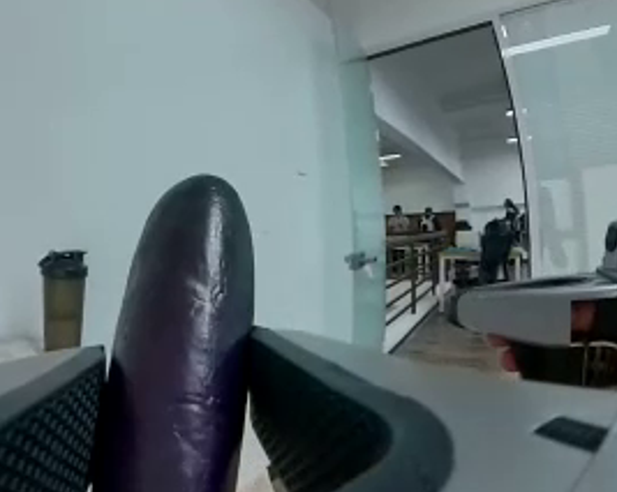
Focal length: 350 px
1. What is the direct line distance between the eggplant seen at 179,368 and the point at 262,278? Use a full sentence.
Measured in 3D, the distance from the eggplant seen at 179,368 to the point at 262,278 is 133.4 centimetres.
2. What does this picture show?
A dark purple eggplant is between the gripper's jaws, with a lidded bottle on the left and an open glass door leading to a room with people and desks on the right.
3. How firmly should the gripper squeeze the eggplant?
Gently, to avoid bruising it
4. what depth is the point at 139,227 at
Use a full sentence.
Seen from the camera, the point at 139,227 lies at a depth of 90.0 centimetres.
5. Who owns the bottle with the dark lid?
I can't tell from the photo who owns the bottle.
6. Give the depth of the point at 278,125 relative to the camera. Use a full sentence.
Along the camera's viewing axis, the point at 278,125 is 150.3 centimetres out.
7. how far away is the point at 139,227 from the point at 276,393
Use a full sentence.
The distance from the point at 276,393 to the point at 139,227 is 91.7 centimetres.
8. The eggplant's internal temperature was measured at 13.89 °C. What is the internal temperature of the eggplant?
13.89 °C
